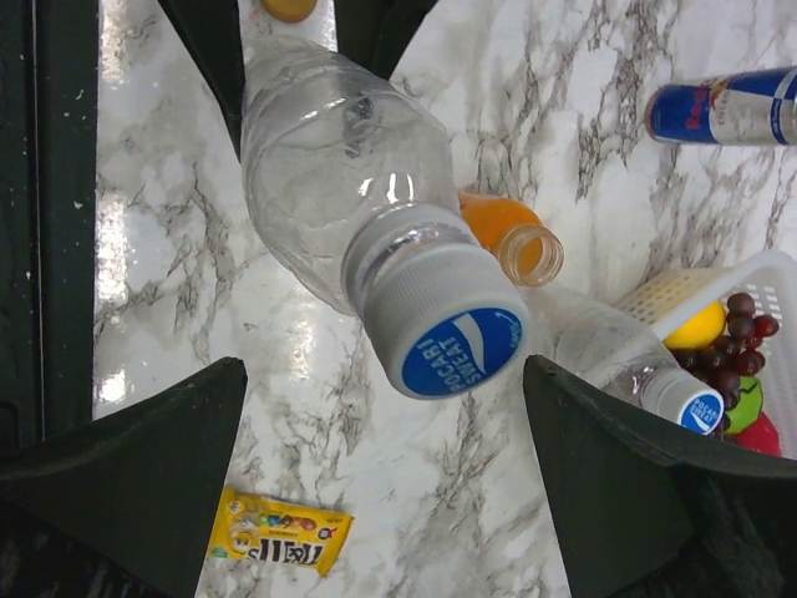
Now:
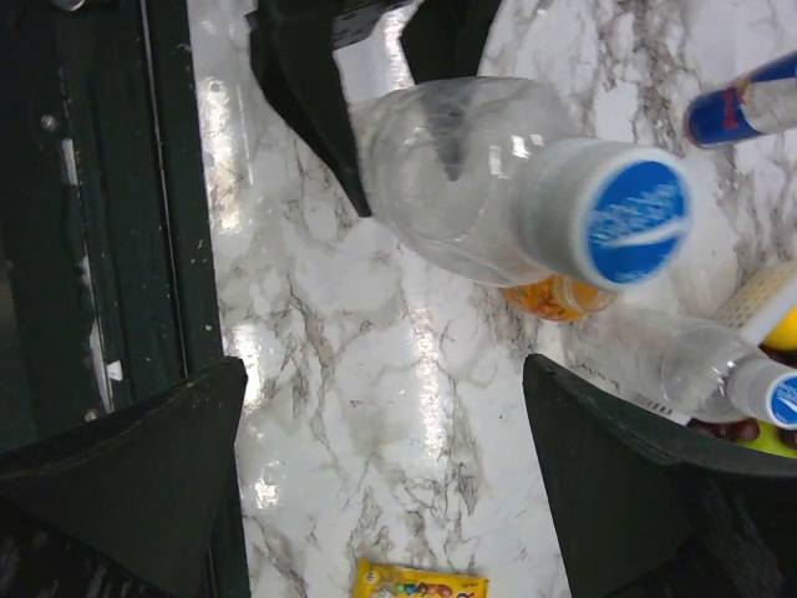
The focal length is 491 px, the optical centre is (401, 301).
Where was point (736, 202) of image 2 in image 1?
[665, 201]
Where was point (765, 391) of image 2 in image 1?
[681, 405]
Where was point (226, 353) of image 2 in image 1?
[98, 241]
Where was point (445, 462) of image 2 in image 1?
[334, 402]
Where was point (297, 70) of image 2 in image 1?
moved
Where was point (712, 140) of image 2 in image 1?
[669, 134]
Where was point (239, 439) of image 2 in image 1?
[102, 345]
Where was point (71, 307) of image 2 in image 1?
out of view
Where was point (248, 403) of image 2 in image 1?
[119, 306]
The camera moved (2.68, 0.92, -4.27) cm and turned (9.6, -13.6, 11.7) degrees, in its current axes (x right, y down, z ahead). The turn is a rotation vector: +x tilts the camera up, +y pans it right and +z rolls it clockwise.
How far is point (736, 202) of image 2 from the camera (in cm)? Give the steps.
Match in image 1: (665, 201)
Lens distortion: small
Without the rotation = (665, 201) rotated by (-9.6, 13.6, -11.7) degrees = (805, 204)
Parallax in x = 805 - 736 = 69 px
Pixels from centre = 805 - 401 = 404 px
Depth = (focal length * move right - pixels from centre * move ahead) / parallax = (491 * 2.68 - 404 * (-4.27)) / 69 = (1315.88 - (-1725.08)) / 69 = 3040.96 / 69 = 44.1 cm
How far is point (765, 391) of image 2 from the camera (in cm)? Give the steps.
Match in image 1: (681, 405)
Lens distortion: small
Without the rotation = (681, 405) rotated by (-9.6, 13.6, -11.7) degrees = (913, 436)
Parallax in x = 913 - 765 = 148 px
Pixels from centre = 913 - 401 = 512 px
Depth = (focal length * move right - pixels from centre * move ahead) / parallax = (491 * 2.68 - 512 * (-4.27)) / 148 = (1315.88 - (-2186.24)) / 148 = 3502.12 / 148 = 23.7 cm
